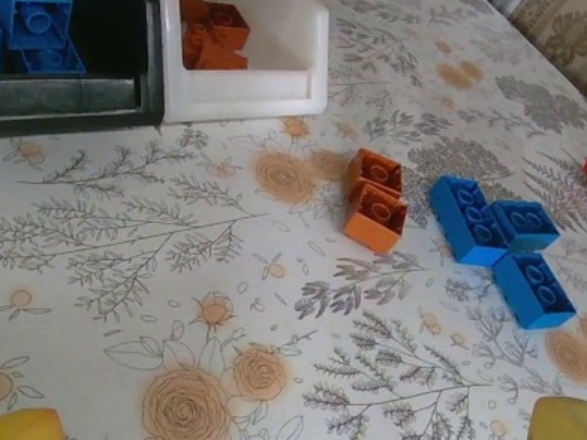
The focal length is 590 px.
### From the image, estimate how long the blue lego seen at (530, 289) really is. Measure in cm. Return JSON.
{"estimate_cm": 5.3}

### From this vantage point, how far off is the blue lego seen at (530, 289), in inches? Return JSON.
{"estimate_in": 14.6}

